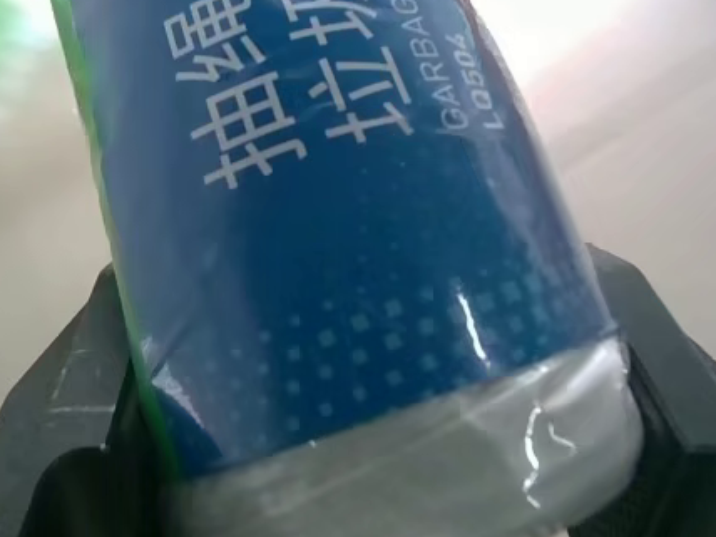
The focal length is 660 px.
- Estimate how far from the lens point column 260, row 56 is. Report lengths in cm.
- 6.1 cm
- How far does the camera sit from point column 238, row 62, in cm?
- 6.1 cm
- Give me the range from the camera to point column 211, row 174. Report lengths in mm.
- 59 mm
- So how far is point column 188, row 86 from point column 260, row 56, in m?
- 0.008 m
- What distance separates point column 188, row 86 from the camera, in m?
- 0.061 m
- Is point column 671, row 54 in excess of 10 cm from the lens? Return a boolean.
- true
